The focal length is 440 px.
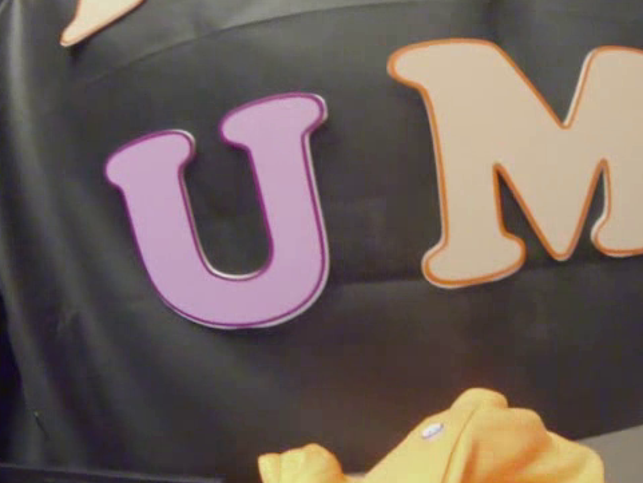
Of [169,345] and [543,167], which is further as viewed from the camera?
[169,345]

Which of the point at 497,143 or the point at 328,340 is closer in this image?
the point at 497,143

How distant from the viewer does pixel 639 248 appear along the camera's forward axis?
0.403 m

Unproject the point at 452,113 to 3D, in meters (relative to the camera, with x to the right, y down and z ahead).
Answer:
(0.125, -0.156, 0.421)

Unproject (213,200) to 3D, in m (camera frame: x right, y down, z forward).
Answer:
(-0.128, -0.059, 0.508)

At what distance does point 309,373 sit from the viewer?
1.678 feet

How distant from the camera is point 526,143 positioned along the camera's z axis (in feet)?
1.342

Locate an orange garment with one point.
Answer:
(487, 460)

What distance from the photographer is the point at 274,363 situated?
1.713 feet

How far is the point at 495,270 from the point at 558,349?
0.462ft

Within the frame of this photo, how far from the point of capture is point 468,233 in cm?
43.7

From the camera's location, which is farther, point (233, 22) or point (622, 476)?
point (233, 22)

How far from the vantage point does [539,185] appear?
413 mm

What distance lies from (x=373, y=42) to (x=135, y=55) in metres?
0.306

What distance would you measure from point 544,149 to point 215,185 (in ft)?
1.185

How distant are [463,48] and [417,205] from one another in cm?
20.6

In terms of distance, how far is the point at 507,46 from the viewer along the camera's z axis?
15.96 inches

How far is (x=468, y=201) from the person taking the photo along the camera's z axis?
0.430 metres
